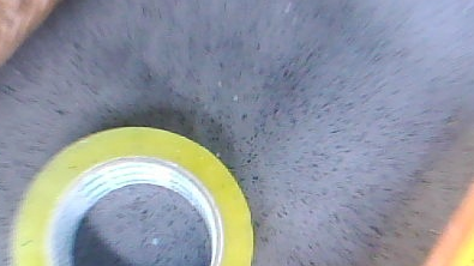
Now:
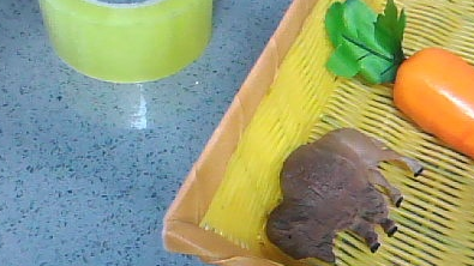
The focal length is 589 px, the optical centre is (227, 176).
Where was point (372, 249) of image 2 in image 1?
out of view
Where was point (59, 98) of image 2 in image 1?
out of view
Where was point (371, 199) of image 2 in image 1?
out of view
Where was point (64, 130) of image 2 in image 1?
out of view
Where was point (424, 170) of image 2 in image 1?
out of view
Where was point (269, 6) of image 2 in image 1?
[318, 248]
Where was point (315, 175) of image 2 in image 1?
out of view
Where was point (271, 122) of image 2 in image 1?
out of view
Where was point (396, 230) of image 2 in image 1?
out of view
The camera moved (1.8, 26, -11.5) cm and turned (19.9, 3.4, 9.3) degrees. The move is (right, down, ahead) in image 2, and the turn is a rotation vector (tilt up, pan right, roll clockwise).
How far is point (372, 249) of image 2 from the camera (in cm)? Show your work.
Match in image 1: out of view, so can't triangulate
Depth: about 28.4 cm
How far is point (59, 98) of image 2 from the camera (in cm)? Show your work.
Match in image 1: out of view, so can't triangulate
Depth: about 35.6 cm
